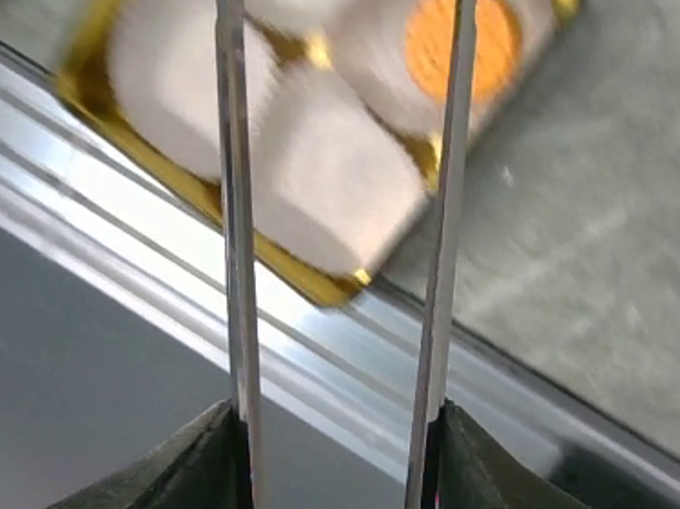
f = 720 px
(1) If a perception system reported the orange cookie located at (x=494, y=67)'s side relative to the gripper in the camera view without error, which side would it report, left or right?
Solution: right
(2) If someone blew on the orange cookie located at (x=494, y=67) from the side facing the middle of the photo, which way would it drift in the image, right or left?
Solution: right
